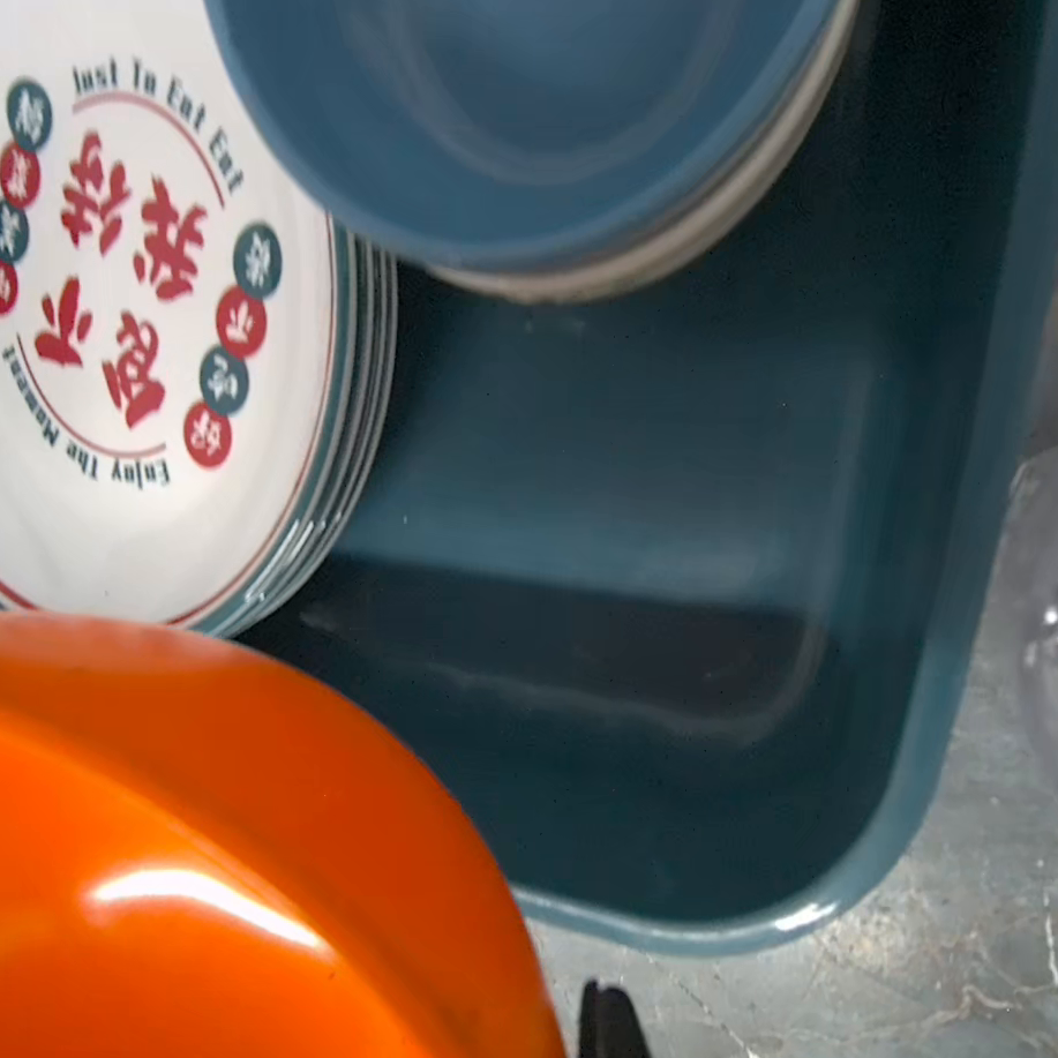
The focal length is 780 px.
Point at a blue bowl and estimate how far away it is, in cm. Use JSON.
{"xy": [507, 70], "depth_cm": 15.8}
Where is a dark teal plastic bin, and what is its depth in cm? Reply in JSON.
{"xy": [645, 595], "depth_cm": 21.8}
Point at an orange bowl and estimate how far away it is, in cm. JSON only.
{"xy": [68, 951], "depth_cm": 11.0}
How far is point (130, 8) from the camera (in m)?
0.209
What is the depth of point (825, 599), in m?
0.198
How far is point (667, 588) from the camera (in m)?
0.215
